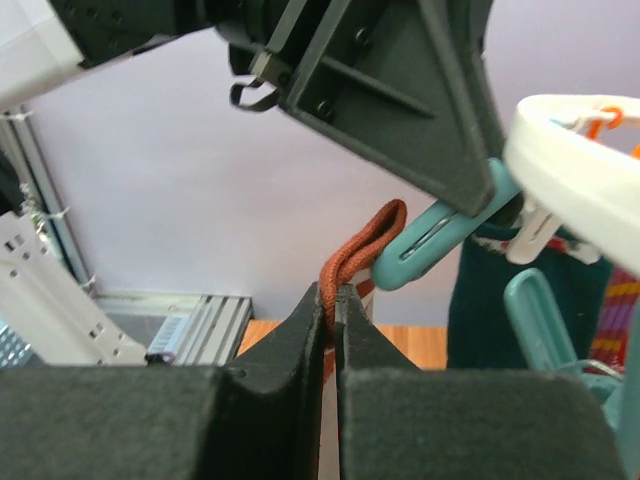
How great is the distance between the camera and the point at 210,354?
67.5 cm

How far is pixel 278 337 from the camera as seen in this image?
0.319 ft

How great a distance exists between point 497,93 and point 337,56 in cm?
47.3

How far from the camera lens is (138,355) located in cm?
45.9

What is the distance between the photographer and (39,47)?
9.67 inches

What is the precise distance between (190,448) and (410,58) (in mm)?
138

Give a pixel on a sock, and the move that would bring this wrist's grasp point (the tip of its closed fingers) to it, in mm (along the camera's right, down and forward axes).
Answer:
(364, 240), offset (10, -19, -1)

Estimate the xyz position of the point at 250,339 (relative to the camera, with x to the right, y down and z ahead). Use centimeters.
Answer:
(-11.1, 16.0, 70.6)

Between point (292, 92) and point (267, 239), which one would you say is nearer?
point (292, 92)

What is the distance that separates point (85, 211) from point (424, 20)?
732mm

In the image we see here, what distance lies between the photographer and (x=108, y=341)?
0.430 m

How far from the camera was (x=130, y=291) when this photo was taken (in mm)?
814

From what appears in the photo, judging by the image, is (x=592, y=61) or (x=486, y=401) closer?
(x=486, y=401)

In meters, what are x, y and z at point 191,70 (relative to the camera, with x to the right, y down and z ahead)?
(-0.172, -0.228, 0.588)

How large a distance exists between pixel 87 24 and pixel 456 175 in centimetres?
21.2

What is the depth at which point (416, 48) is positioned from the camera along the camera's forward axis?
0.139 metres

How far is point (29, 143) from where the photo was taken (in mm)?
665

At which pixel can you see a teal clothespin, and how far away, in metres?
(429, 240), 0.137 metres
